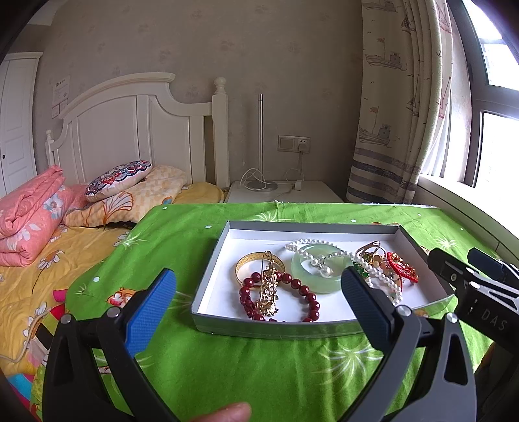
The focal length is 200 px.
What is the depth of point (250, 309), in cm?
17.4
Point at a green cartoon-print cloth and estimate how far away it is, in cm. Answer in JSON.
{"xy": [289, 380], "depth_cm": 11.8}
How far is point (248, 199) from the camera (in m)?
0.85
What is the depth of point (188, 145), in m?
0.96
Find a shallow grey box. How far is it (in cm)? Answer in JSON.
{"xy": [249, 232], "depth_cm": 30.0}
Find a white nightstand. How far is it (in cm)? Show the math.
Pixel: (314, 192)
Endpoints: (228, 191), (333, 192)
Size in pixels = √((333 − 228)² + (192 − 191)²) = 105 px
True size ≈ 51.4 cm
Distance = focal length × true size / size in pixels = 200 × 51.4 / 105 = 97.9 cm
